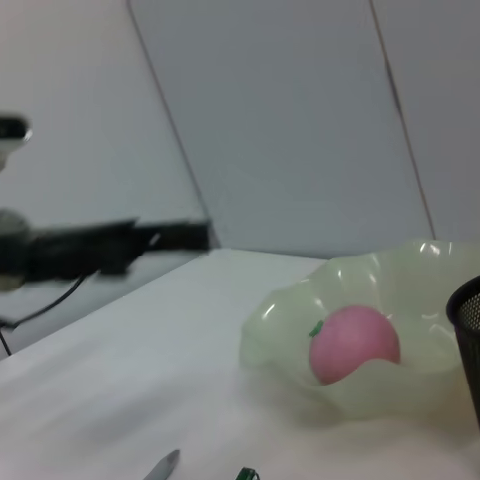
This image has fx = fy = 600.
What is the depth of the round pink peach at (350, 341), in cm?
43.0
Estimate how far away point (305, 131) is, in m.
0.698
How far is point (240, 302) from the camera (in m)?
0.718
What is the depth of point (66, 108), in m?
0.870
